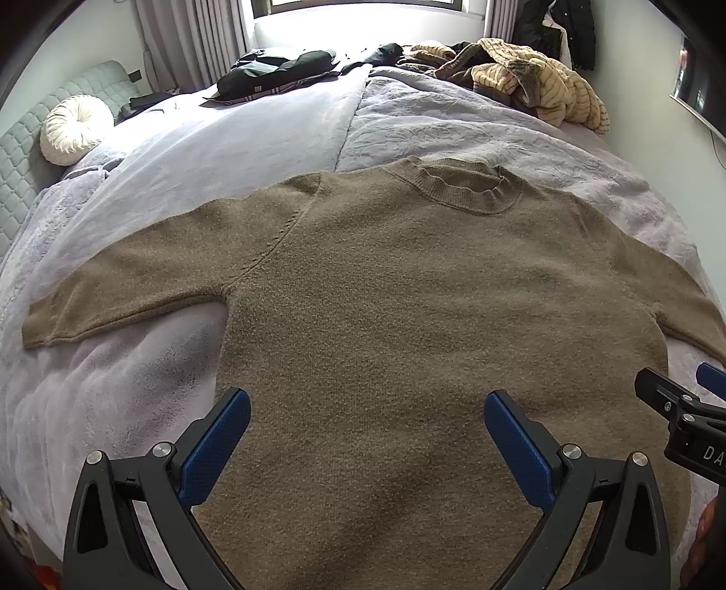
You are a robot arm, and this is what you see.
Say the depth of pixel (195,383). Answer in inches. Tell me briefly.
Looks like 7.2 inches.
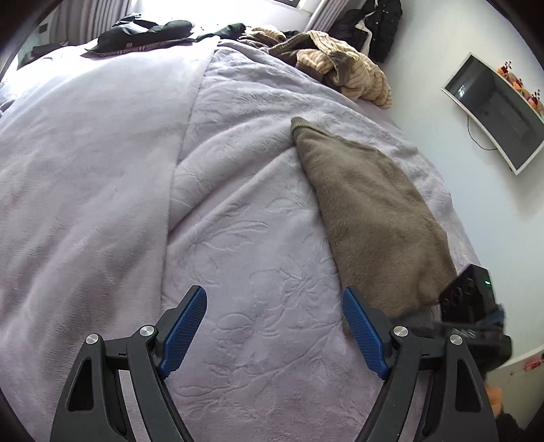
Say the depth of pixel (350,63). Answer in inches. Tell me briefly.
Looks like 17.7 inches.
